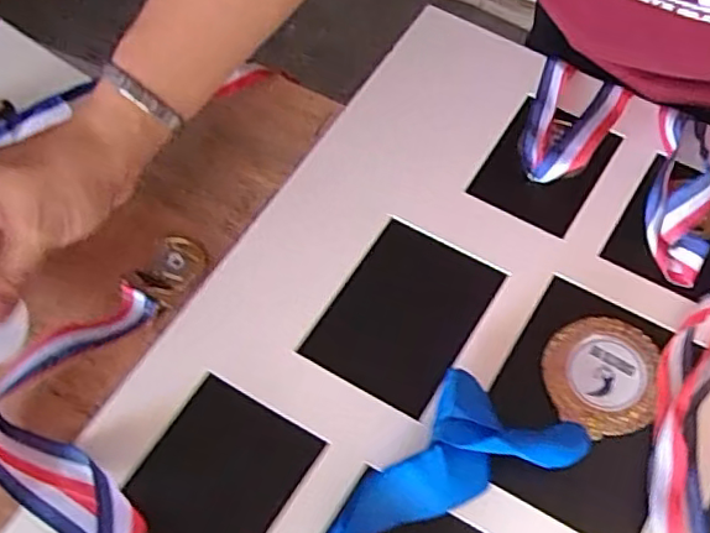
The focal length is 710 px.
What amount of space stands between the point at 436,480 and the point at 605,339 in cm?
14.1

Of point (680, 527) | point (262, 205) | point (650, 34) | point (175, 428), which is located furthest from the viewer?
point (262, 205)

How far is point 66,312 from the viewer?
1.530ft

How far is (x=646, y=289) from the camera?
1.410ft

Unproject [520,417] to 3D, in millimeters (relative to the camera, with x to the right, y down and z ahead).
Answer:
(98, 89, 403)

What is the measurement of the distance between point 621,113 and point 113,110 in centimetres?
32.9

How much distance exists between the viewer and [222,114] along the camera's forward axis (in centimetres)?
52.9

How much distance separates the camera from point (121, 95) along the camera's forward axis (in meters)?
0.424

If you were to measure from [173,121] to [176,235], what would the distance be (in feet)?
0.276

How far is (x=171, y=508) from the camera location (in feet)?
1.318

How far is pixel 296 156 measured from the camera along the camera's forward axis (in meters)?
0.515

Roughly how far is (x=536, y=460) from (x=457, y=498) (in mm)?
48

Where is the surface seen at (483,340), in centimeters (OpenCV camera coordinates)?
(8.0, 4.7, 43.2)

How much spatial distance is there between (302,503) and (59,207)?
208mm

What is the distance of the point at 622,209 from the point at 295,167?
0.229 meters

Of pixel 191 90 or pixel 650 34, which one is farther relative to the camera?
pixel 191 90

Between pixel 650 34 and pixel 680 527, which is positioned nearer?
pixel 680 527

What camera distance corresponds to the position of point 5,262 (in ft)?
1.351

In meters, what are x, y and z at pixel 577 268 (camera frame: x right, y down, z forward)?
(0.145, 0.002, 0.448)

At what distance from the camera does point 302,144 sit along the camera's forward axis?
521mm

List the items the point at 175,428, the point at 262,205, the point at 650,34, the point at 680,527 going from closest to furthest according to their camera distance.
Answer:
1. the point at 680,527
2. the point at 650,34
3. the point at 175,428
4. the point at 262,205

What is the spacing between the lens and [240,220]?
0.496 m

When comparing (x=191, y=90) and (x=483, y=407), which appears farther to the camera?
(x=191, y=90)
